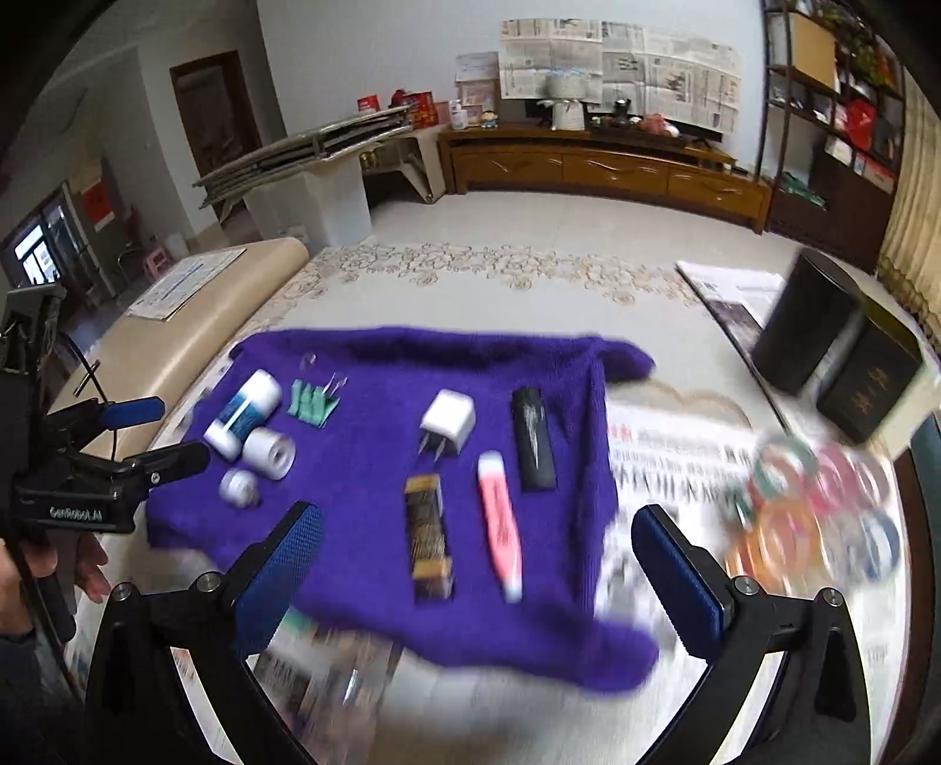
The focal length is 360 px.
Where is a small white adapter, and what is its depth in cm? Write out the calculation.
Pixel: (450, 420)
Opposite edges: (435, 448), (462, 393)
Apparent size = sqrt((462 - 435)^2 + (448 - 393)^2) = 61 px
Physical size ≈ 4.0 cm
Depth = focal length * physical size / apparent size = 360 * 4.0 / 61 = 23.6 cm
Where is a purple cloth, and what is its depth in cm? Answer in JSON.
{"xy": [364, 471], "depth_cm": 24.0}
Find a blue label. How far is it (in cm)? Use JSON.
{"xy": [244, 415], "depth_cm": 25.2}
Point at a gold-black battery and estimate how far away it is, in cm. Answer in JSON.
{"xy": [429, 538], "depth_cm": 19.5}
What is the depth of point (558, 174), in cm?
159.5
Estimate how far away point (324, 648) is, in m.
0.17
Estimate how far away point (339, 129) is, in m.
0.95
